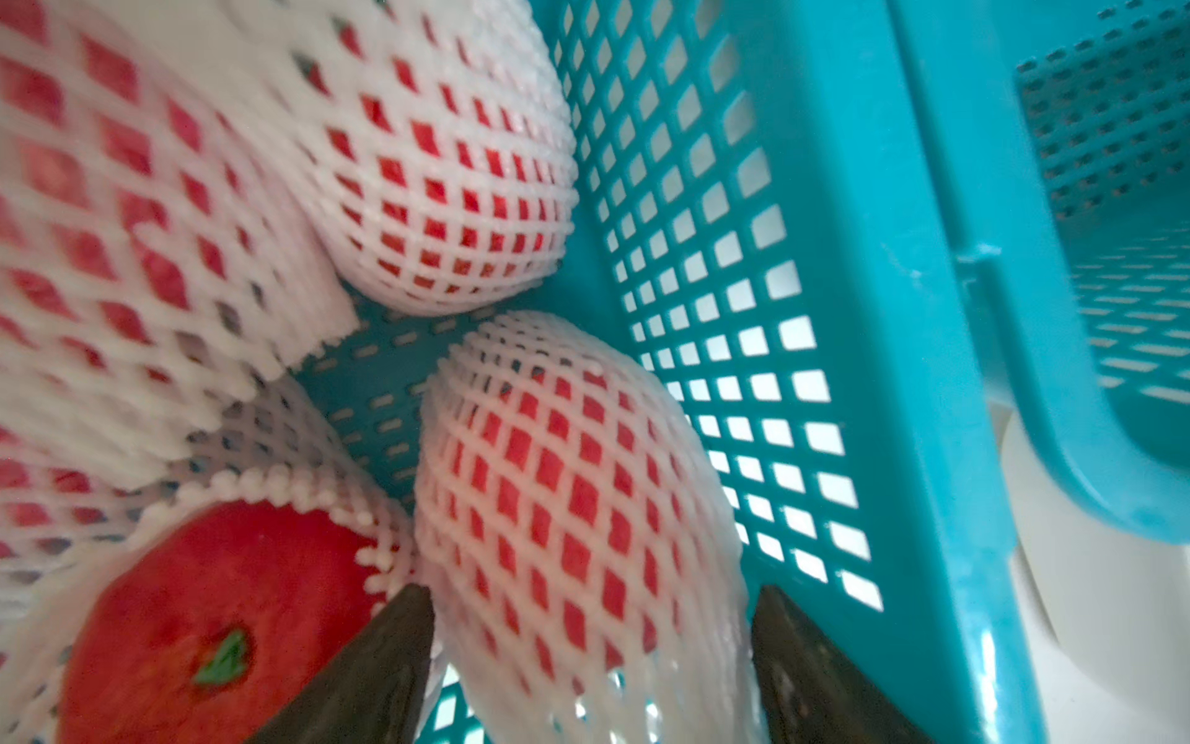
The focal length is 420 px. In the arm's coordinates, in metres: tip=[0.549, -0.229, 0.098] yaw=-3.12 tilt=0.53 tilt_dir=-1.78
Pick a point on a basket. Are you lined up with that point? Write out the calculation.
Basket: at (758, 265)
Going straight down, the gripper lands at: (593, 604)
Error right in the image ≈ 0.036 m
Error up in the image ≈ 0.072 m
Image right, in the arm's axes = (cos(yaw), sin(yaw)) = (cos(-3.12), sin(-3.12)) = (-1.000, -0.022)
Image up, in the arm's axes = (-sin(yaw), cos(yaw)) = (0.022, -1.000)
Move = error right × image right + error up × image up = 0.036 × (-1.000, -0.022) + 0.072 × (0.022, -1.000) = (-0.034, -0.073) m
Target = tip + move = (0.549, -0.229) + (-0.034, -0.073) = (0.515, -0.302) m
Distance to move = √((-0.034)² + (-0.073)²) = 0.081 m
Lined up (within 0.02 m)? 0.081 ≥ 0.02, so no
